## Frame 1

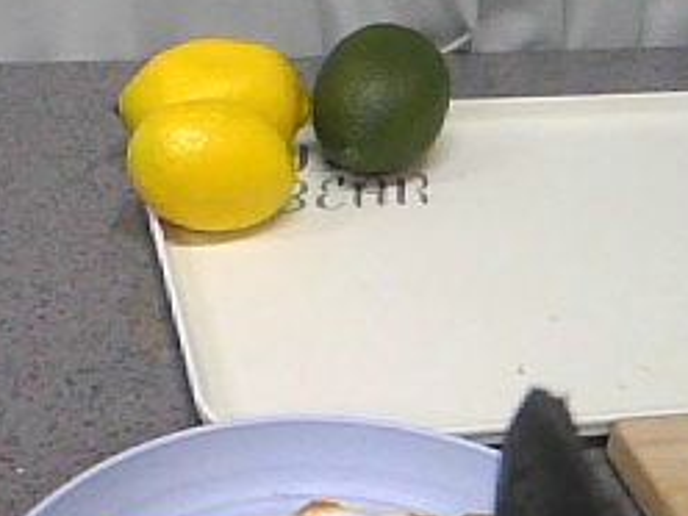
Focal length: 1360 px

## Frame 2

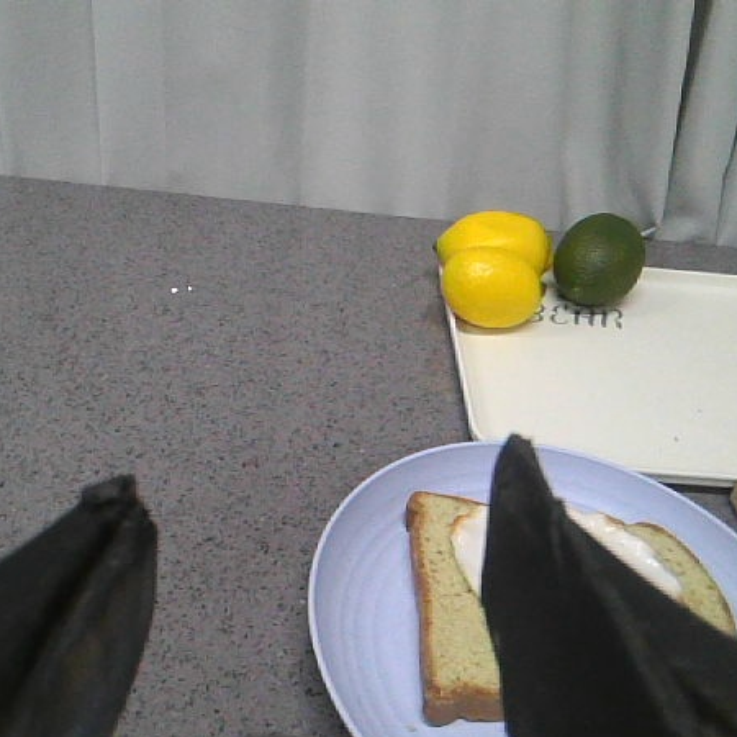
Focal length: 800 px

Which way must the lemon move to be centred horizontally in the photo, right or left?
left

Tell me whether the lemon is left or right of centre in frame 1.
left

